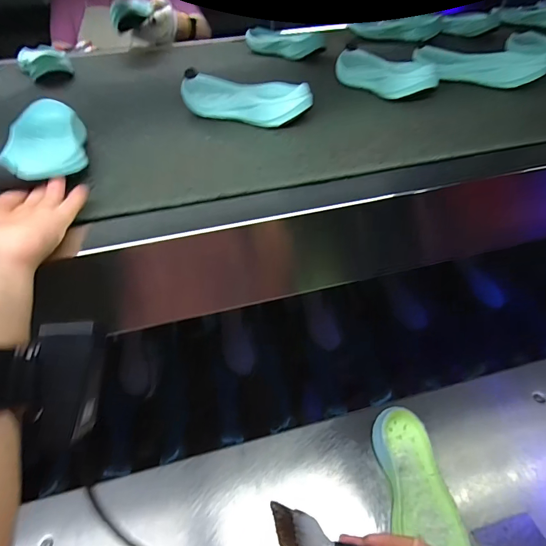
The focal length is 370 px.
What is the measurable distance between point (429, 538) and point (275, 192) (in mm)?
467

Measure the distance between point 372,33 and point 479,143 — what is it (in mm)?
559

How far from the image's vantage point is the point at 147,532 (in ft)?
1.653

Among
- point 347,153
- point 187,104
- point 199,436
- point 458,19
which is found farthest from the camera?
point 458,19

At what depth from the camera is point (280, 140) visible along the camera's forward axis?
431 millimetres

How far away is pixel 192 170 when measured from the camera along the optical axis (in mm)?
377

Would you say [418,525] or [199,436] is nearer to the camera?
[418,525]

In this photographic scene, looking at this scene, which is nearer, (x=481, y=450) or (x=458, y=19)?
(x=481, y=450)

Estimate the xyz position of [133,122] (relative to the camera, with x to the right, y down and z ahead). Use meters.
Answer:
(-0.184, -0.199, 0.482)

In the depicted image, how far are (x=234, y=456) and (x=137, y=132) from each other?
19.21 inches

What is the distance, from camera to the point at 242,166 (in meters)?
0.378

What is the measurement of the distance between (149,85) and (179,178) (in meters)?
0.358

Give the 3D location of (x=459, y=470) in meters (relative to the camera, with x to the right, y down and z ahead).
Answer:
(0.279, 0.296, 0.548)

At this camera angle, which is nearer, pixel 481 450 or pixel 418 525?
pixel 418 525

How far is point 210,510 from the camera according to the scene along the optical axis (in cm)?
51.5

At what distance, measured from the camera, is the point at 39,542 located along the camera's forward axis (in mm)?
495

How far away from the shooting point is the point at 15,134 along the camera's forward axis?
387 millimetres

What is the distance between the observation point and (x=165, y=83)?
25.03 inches

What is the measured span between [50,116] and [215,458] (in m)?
0.518

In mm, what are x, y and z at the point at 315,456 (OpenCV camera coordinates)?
(64, 281, 561)

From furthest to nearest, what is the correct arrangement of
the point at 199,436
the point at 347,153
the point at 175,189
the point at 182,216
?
the point at 199,436
the point at 347,153
the point at 175,189
the point at 182,216

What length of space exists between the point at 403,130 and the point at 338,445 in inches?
18.27

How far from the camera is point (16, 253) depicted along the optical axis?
226 millimetres
